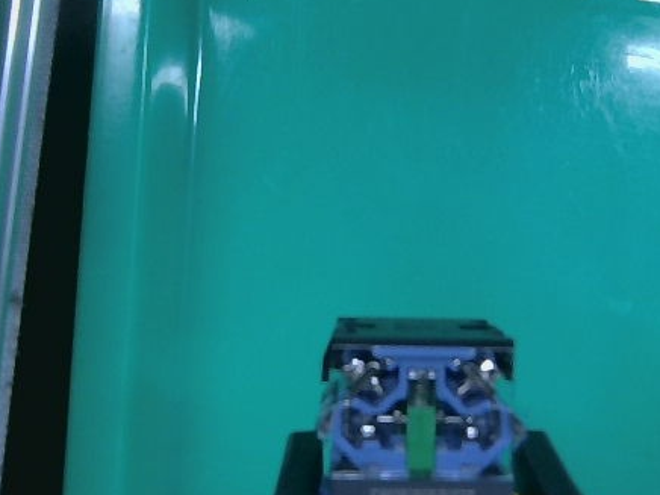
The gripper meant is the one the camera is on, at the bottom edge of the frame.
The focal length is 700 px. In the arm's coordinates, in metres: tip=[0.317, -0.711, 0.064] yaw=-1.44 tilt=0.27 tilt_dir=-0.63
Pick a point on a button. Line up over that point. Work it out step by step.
Button: pixel (417, 445)
Going straight down, the gripper lands at: (419, 477)
Error right in the image ≈ -0.007 m
Error up in the image ≈ 0.014 m
Image right, in the arm's axes = (cos(yaw), sin(yaw)) = (cos(-1.44), sin(-1.44)) = (0.130, -0.991)
Image up, in the arm's axes = (-sin(yaw), cos(yaw)) = (0.991, 0.130)
Move = error right × image right + error up × image up = -0.007 × (0.130, -0.991) + 0.014 × (0.991, 0.130) = (0.013, 0.009) m
New position = tip + move = (0.317, -0.711) + (0.013, 0.009) = (0.330, -0.702) m
Length of the move = √(0.013² + 0.009²) = 0.016 m
Already lined up (within 0.02 m)? 0.016 < 0.02, so yes
